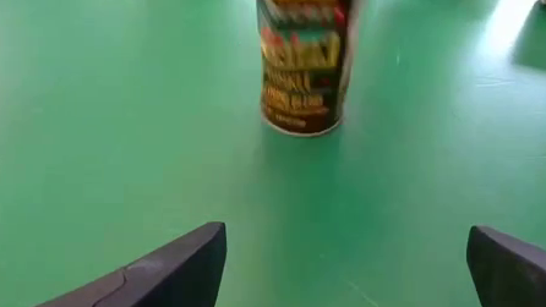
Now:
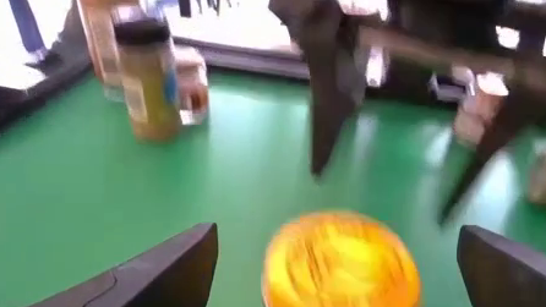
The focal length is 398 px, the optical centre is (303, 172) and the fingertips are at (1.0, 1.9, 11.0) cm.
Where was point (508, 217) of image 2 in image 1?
[524, 28]
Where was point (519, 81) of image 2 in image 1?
out of view
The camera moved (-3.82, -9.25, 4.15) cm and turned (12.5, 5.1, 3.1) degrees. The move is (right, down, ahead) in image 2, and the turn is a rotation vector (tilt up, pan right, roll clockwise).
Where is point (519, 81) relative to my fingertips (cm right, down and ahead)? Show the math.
In image 1: out of view, so can't triangulate
Depth ≈ 17.4 cm
Right of the camera = (x − centre x) × depth ÷ focal length = (519 − 303) × 17.4 ÷ 398 = 9.4 cm
Down from the camera = (y − centre y) × depth ÷ focal length = (81 − 172) × 17.4 ÷ 398 = -4.0 cm
From the fingertips = (right, down, depth) − fingertips = (9.4, -4.0, 17.4) − (1.0, 1.9, 11.0) = (8.4, -5.9, 6.4) cm
Would closing now pinch that exact spot? no
